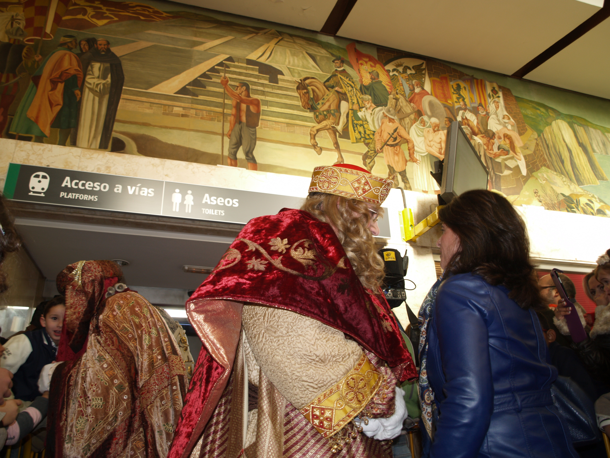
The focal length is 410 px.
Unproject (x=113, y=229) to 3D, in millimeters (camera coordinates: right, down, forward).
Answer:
(-1644, 4, 3549)

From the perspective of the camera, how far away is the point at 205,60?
464 centimetres

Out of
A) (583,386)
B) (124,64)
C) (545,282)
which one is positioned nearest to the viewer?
(583,386)

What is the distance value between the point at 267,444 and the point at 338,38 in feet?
17.7

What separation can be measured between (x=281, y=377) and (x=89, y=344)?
56.4 inches

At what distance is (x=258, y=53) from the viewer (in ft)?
16.3

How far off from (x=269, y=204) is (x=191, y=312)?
253 centimetres

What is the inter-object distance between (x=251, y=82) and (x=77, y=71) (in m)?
1.76

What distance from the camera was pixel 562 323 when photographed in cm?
277

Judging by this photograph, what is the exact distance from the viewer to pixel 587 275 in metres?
3.13

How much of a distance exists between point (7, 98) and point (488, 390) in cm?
445

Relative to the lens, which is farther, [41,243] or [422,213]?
[422,213]

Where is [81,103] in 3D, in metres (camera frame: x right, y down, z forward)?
(-2.15, -1.20, 3.98)

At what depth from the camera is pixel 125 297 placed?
2.45m

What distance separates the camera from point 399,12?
5.36 m

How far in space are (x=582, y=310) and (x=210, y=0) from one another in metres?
5.01

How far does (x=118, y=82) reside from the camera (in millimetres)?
4172

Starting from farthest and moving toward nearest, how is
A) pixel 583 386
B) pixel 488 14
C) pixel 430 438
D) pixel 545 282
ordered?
pixel 488 14, pixel 545 282, pixel 583 386, pixel 430 438

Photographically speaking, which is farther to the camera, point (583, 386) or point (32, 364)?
point (32, 364)

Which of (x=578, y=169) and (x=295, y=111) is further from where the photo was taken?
(x=578, y=169)

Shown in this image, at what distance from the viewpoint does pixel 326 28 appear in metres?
5.47

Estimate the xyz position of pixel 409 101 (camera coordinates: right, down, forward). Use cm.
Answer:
(135, -165, 536)

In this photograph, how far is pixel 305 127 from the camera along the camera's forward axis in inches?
184
